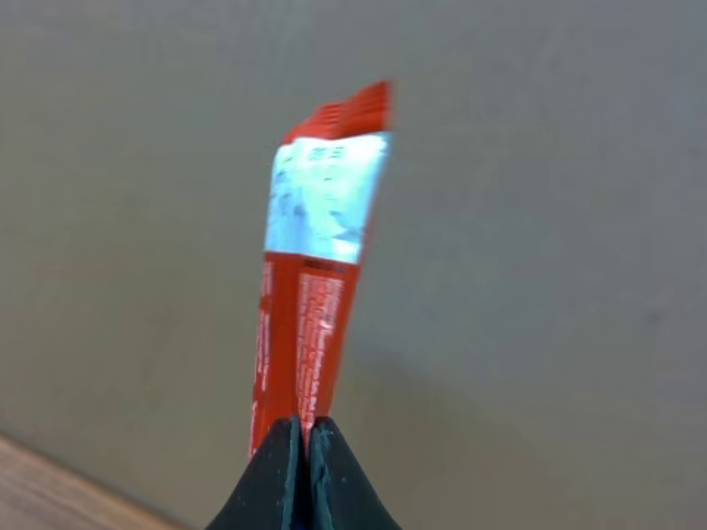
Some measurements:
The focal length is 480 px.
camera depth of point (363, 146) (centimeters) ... 9.6
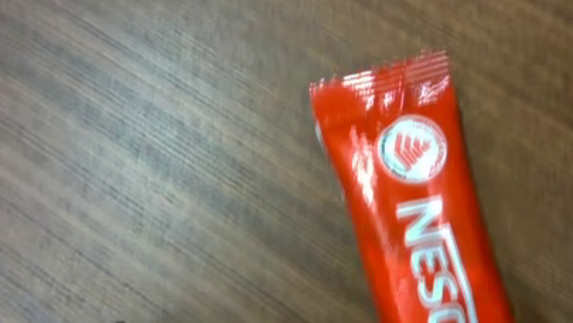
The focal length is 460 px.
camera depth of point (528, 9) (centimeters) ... 11.9
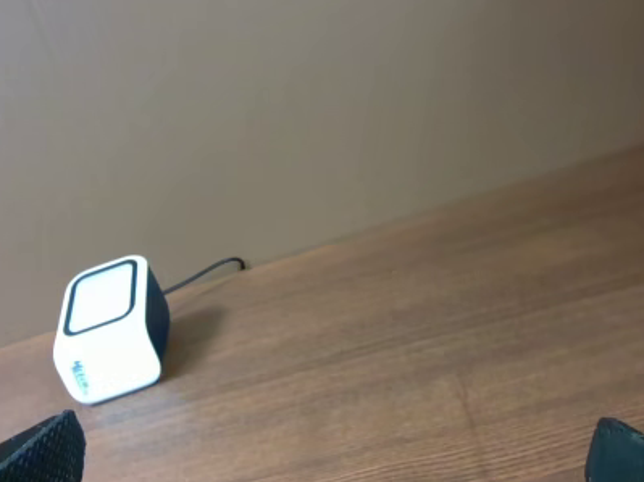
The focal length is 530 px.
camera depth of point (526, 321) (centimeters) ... 39.0
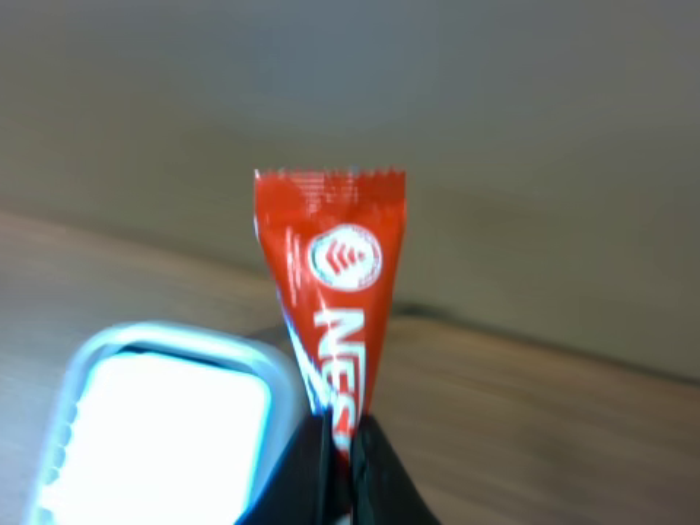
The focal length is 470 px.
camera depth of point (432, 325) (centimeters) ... 31.5
